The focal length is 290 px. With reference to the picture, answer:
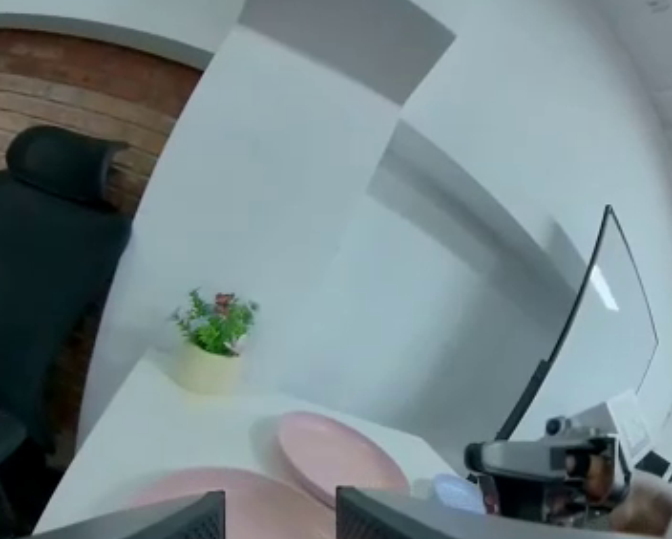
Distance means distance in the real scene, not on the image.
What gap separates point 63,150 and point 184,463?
0.69m

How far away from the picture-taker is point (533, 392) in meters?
0.75

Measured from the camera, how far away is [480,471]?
191 mm

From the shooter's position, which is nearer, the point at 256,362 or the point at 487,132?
the point at 256,362

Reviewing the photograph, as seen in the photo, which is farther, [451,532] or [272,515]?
[272,515]

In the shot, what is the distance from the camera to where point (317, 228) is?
2.019ft

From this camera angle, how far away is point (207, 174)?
0.54 m

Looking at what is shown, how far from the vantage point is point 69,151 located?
469mm

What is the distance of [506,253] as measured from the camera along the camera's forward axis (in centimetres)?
106.5

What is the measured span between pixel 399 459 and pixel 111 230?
2.577 feet

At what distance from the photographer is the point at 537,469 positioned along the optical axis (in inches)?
6.98

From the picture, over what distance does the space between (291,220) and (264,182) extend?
0.304ft

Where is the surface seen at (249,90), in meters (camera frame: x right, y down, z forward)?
(-0.160, -0.373, 0.559)

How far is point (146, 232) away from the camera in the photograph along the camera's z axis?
503 mm

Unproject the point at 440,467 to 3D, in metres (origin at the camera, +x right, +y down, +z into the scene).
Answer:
(0.292, 0.489, 0.622)

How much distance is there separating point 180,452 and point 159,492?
101mm

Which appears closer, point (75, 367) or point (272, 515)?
point (272, 515)

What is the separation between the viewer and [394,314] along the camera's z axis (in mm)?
910

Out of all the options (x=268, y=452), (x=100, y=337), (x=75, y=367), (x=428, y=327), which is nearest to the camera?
(x=268, y=452)

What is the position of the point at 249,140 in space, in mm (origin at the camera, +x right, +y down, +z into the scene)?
(-163, -264, 563)

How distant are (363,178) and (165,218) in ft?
1.37

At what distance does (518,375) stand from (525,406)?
0.50 m

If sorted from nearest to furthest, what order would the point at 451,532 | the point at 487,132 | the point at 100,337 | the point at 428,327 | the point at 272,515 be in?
the point at 451,532 → the point at 272,515 → the point at 100,337 → the point at 487,132 → the point at 428,327
